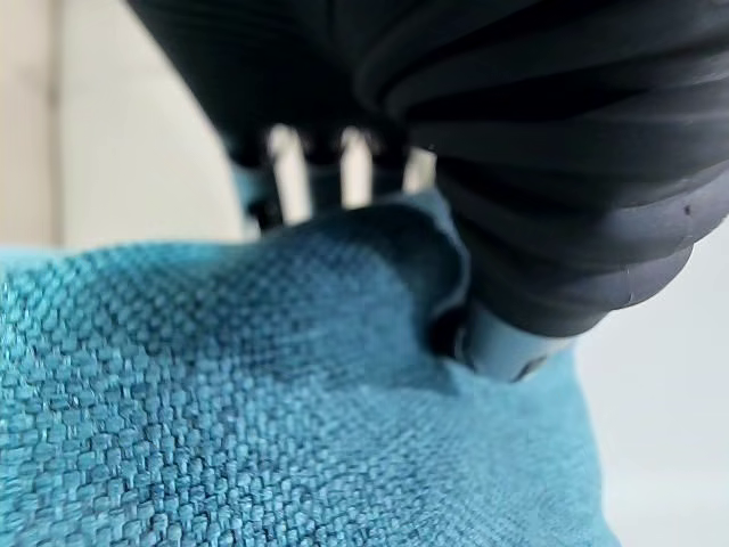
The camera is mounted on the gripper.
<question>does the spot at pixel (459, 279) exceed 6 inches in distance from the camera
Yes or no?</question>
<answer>no</answer>
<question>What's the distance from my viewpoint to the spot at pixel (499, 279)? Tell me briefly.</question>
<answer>3.3 inches from the camera.</answer>
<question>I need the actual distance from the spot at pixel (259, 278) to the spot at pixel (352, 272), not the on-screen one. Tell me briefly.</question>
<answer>I get 0.9 inches.</answer>
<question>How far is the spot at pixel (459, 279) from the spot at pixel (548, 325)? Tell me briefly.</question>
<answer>They're about 1.2 inches apart.</answer>
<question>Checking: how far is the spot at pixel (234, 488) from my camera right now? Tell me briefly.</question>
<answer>The camera is 2.6 inches from the spot at pixel (234, 488).</answer>
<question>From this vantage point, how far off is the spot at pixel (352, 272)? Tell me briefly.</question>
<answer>Looks like 3.6 inches.</answer>
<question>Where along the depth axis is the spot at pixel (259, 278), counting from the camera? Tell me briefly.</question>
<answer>Its depth is about 3.2 inches.</answer>
